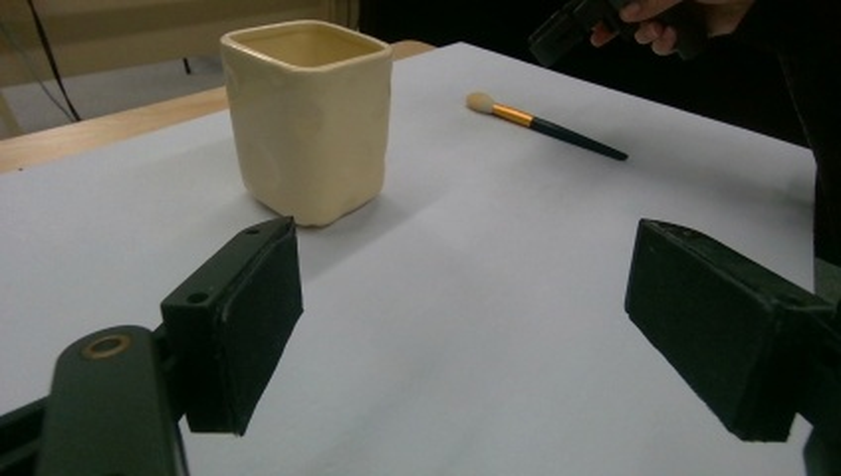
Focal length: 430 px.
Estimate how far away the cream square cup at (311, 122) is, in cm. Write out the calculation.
Real span ~ 10.1 cm
Endpoints: (235, 133), (390, 111)
Span in pixels = sqrt((390 - 235)**2 + (133 - 111)**2) = 157 px
Depth = focal length * real span / span in pixels = 430 * 10.1 / 157 = 27.7 cm
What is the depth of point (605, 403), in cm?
21.9
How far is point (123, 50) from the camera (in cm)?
129.1
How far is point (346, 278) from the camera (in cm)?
26.8
